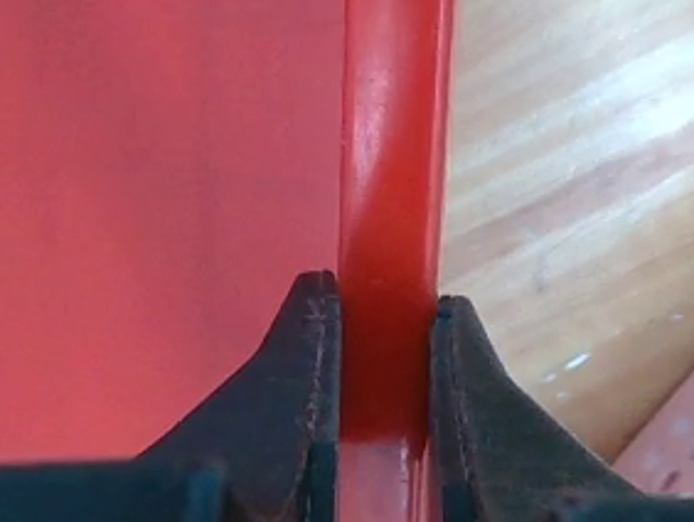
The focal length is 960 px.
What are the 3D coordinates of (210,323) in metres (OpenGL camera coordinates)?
(-0.027, -0.012, -0.197)

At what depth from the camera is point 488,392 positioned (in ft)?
0.32

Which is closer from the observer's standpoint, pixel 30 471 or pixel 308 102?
pixel 30 471

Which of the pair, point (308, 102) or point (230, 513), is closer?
point (230, 513)

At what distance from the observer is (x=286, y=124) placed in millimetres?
181

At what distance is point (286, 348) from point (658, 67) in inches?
9.31

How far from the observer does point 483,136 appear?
0.31m

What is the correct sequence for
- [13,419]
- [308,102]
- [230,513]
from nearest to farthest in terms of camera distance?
[230,513] → [308,102] → [13,419]

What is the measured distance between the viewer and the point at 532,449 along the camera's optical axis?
0.279 ft

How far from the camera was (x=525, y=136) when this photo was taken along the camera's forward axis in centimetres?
31.3

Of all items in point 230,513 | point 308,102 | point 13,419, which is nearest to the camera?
point 230,513

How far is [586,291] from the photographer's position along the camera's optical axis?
1.085ft

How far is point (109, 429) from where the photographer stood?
0.684 feet

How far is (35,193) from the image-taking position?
19.1 centimetres

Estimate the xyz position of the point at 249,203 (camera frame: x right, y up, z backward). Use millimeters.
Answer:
(-19, 11, -187)

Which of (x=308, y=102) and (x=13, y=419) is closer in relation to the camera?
(x=308, y=102)

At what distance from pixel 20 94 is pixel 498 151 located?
172mm

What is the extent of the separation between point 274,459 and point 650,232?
26.8 cm

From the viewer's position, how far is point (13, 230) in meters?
0.20

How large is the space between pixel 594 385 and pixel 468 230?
0.243 feet

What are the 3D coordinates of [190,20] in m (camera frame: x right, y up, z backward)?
(-0.029, 0.044, -0.176)

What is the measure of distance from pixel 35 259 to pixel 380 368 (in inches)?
4.41

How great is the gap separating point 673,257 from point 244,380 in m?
0.26
